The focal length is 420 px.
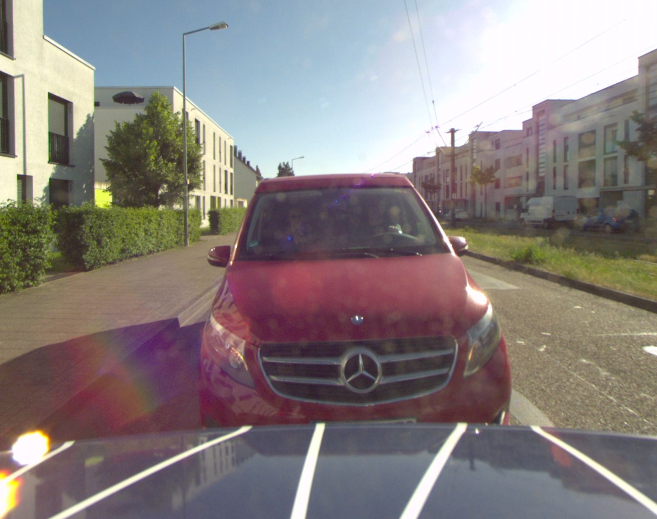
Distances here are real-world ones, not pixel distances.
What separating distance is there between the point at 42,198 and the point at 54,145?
2088mm

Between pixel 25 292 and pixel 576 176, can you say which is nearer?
pixel 25 292

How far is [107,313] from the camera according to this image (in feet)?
21.3

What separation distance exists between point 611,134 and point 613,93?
438 cm

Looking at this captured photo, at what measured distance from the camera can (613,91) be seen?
36481 millimetres

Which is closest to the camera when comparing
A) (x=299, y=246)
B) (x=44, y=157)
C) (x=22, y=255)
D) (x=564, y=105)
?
(x=299, y=246)

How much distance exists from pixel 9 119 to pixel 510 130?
5892 cm

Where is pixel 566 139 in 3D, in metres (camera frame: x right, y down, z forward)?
(23.90, -12.22, 41.64)

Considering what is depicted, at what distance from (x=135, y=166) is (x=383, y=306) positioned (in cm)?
1576

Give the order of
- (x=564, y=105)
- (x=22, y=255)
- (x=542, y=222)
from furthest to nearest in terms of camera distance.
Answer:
1. (x=564, y=105)
2. (x=542, y=222)
3. (x=22, y=255)

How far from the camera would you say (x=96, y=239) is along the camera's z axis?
9791 mm

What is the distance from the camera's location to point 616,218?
25057mm

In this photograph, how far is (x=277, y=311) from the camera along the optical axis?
2501mm

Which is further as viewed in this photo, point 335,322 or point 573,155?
point 573,155

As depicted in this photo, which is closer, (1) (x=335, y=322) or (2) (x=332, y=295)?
(1) (x=335, y=322)

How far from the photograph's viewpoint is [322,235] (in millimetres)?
5999

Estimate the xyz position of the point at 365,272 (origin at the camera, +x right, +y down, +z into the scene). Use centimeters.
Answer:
(25, 8, 295)

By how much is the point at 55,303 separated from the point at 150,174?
42.8 ft

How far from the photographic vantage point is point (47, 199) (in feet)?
43.9

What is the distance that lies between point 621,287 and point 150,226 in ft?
39.7

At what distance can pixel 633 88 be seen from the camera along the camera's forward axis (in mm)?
34165

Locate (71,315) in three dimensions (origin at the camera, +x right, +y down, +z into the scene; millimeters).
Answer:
(-3864, 818, 6321)

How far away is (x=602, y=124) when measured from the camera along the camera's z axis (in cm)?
3626
